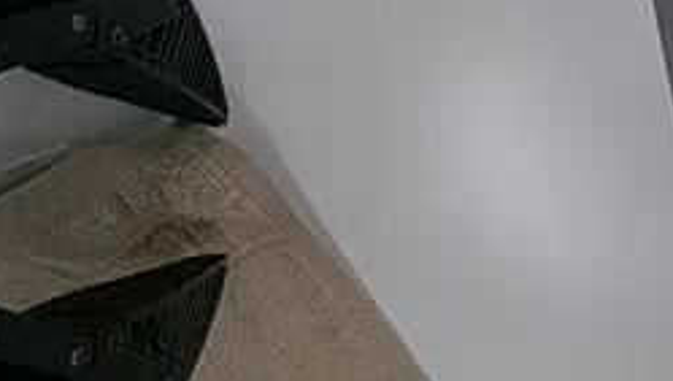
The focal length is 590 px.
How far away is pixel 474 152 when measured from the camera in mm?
274

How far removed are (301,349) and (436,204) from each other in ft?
0.287

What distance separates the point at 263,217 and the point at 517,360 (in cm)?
18.4

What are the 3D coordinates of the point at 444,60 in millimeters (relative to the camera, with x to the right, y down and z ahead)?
(48, -58, 255)

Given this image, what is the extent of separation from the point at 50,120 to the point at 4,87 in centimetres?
1.4

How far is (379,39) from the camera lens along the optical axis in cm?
23.7

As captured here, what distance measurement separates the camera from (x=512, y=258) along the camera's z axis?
0.301m

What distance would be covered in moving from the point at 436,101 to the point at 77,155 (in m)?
0.142

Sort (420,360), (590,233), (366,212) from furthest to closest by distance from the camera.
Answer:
(590,233)
(420,360)
(366,212)

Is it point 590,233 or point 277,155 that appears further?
point 590,233

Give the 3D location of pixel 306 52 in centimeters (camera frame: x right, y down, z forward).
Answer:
(-1.0, -5.2, 22.3)

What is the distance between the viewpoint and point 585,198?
32.4cm

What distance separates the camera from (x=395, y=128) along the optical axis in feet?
0.818

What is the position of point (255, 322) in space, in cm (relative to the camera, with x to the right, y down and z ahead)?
(-3.0, 5.1, 23.4)

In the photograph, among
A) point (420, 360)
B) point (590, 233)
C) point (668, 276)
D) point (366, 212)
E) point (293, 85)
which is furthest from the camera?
point (668, 276)

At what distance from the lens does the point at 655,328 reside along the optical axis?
392 millimetres

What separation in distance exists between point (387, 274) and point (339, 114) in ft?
0.249

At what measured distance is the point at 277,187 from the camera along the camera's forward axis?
0.746 ft

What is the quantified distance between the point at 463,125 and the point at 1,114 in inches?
6.92

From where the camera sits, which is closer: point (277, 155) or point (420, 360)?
point (277, 155)

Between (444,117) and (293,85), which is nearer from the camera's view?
(293,85)

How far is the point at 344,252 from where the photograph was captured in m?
0.248

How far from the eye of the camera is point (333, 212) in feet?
0.794
